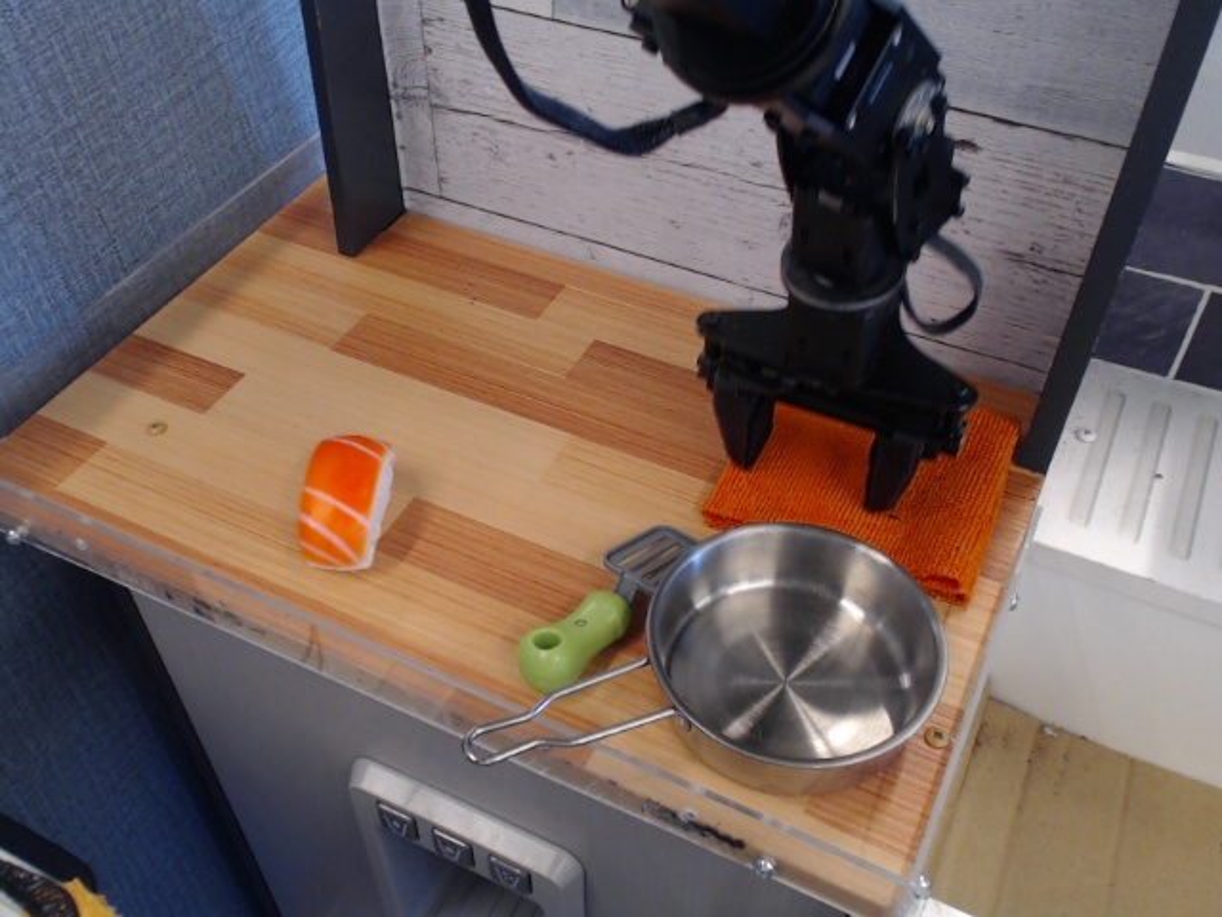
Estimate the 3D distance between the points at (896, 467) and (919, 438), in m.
0.017
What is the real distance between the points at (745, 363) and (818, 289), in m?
0.065
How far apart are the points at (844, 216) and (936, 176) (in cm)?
2.9
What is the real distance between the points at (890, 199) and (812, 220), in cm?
3.2
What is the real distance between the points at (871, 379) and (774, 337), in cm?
3.9
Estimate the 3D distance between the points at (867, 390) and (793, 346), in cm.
3.0
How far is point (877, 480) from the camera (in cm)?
43.2
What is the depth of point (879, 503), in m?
0.443
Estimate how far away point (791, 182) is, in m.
0.367
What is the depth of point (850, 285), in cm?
36.7
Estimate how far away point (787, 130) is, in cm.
34.9
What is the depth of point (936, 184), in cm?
34.8
